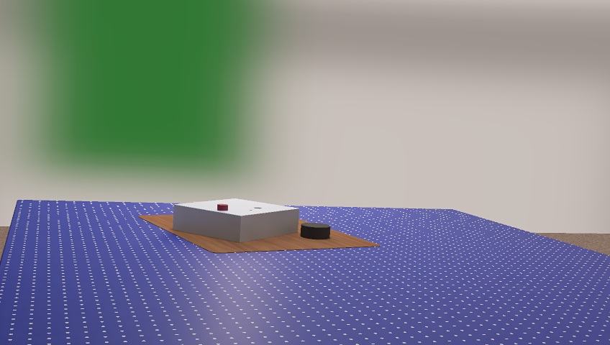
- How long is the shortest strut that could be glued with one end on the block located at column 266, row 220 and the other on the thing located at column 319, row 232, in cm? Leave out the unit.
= 1.7
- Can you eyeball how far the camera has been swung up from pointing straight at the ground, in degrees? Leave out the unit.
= 85
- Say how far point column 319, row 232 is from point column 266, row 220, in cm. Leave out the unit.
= 8.2
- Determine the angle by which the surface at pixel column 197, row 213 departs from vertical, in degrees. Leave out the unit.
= 0
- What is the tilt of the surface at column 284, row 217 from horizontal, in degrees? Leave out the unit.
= 90
